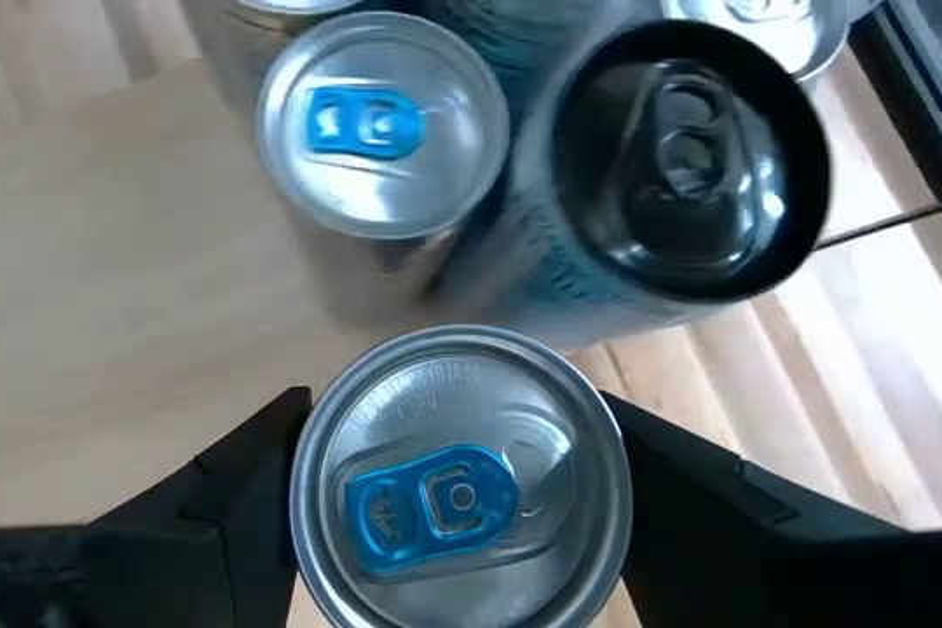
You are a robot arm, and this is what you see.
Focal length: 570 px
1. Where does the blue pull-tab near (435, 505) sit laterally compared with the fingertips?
Left 0.3 inches.
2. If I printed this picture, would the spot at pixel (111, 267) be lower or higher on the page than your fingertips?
Higher.
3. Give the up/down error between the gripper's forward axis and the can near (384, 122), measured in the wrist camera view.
Up 2.0 inches.
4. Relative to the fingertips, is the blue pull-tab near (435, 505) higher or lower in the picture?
Lower.
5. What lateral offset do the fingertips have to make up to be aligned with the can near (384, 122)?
Left 0.6 inches.
